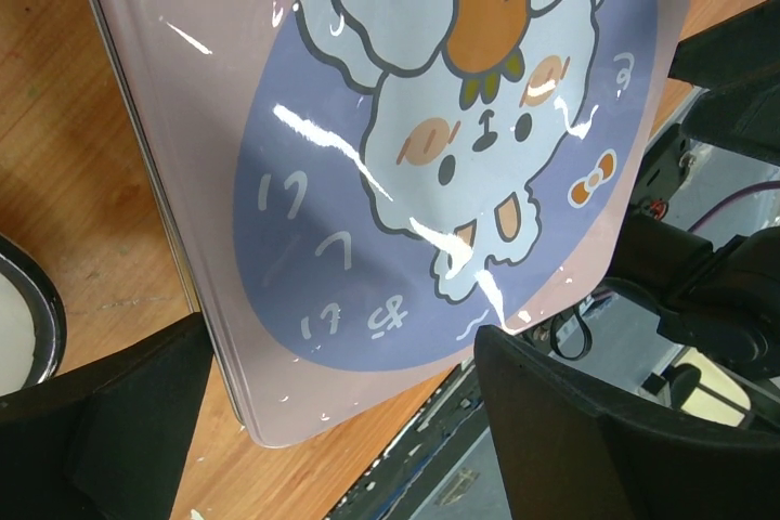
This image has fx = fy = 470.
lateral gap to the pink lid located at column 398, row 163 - Right: 15 mm
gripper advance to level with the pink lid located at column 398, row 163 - 21 mm
